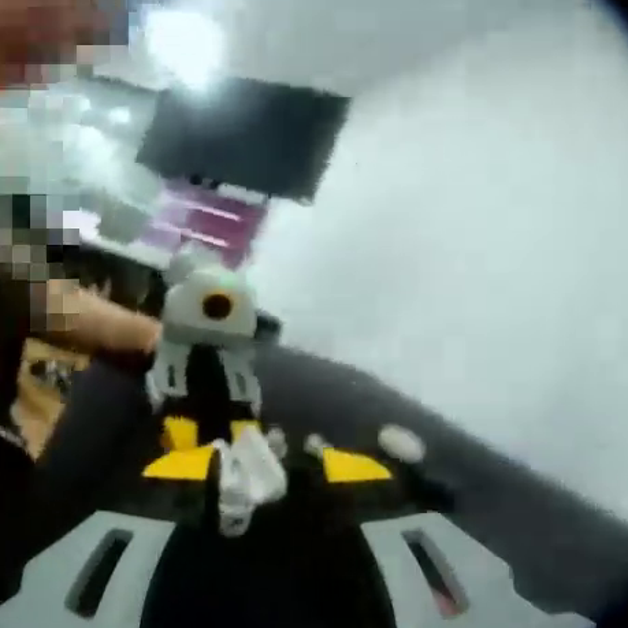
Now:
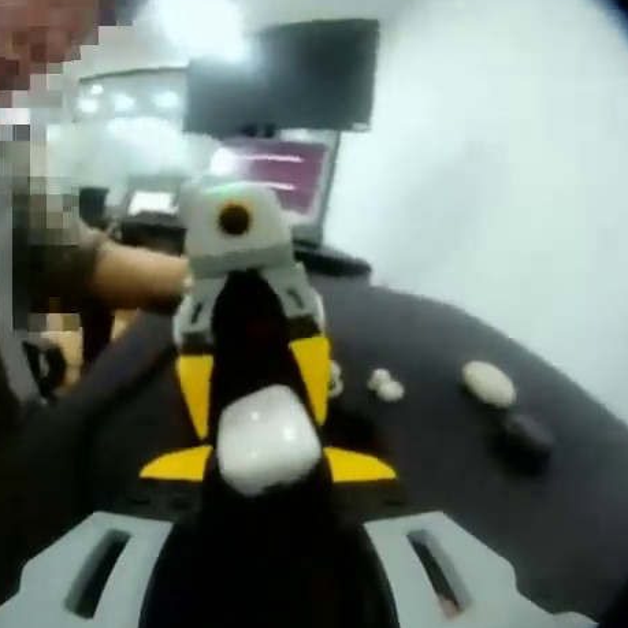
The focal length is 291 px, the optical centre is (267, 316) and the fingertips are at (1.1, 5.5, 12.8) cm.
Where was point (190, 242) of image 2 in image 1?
[170, 311]
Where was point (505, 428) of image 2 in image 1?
[420, 479]
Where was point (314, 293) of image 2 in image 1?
[255, 383]
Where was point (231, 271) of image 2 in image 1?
[197, 344]
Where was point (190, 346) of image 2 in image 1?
[170, 407]
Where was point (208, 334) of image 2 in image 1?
[185, 398]
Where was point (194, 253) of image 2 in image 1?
[172, 322]
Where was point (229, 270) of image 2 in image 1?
[197, 342]
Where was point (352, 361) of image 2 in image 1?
[288, 426]
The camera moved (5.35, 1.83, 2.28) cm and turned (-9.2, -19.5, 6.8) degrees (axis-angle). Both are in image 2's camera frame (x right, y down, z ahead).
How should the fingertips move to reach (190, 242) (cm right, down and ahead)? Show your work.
Same point in image 1: (170, 311)
Lens distortion: small
Corrected for the turn = (170, 311) rotated by (9.2, 19.5, -6.8) degrees = (269, 270)
Shift in x = 269 - 190 = 79 px
Pixels from centre = 269 - 267 = 2 px
Depth = (focal length · move right - pixels from centre · move ahead) / shift = (291 · 5.35 - 2 · 2.28) / 79 = (1556.85 - 4.56) / 79 = 1552.29 / 79 = 19.6 cm
Right of the camera ≈ -5.5 cm
Down from the camera ≈ -5.3 cm
Offset = (right, down, depth) - fingertips = (-5.5, -5.3, 19.6) - (1.1, 5.5, 12.8) = (-6.6, -10.8, 6.8) cm
Would the fingertips close on that exact spot? no
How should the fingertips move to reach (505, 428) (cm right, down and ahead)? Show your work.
Same point in image 1: (420, 479)
Lens distortion: too large to triangulate
Depth by eye ≈ 16.8 cm
Right of the camera ≈ 19.9 cm
Down from the camera ≈ 9.4 cm
Offset = (right, down, depth) - fingertips = (19.9, 9.4, 16.8) - (1.1, 5.5, 12.8) = (18.8, 3.9, 4.0) cm
Would the fingertips close on that exact spot? no
